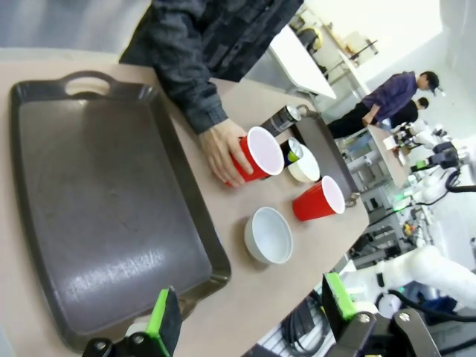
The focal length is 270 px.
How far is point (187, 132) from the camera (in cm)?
54.3
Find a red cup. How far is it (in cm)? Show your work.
Pixel: (260, 146)
Opposite edges: (245, 137), (269, 175)
Size in pixels = √((269 - 245)² + (175 - 137)²) = 45 px
Physical size ≈ 8.7 cm
Depth = focal length × physical size / size in pixels = 270 × 8.7 / 45 = 52.2 cm
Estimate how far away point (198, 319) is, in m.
0.40
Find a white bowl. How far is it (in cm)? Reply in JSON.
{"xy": [268, 237], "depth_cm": 57.9}
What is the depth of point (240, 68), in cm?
71.8
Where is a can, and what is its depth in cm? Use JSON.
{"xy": [286, 117], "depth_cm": 64.5}
